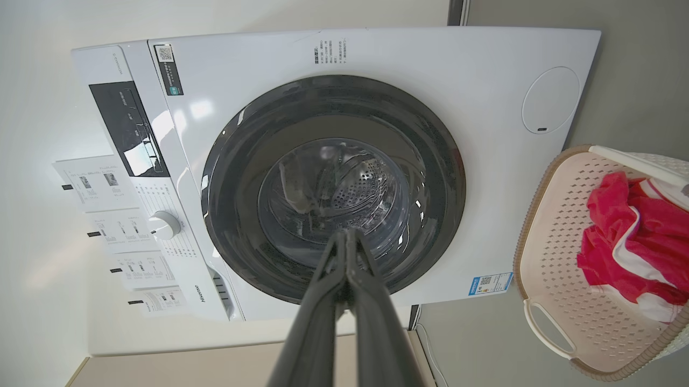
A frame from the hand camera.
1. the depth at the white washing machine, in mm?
418
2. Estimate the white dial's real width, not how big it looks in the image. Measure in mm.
53
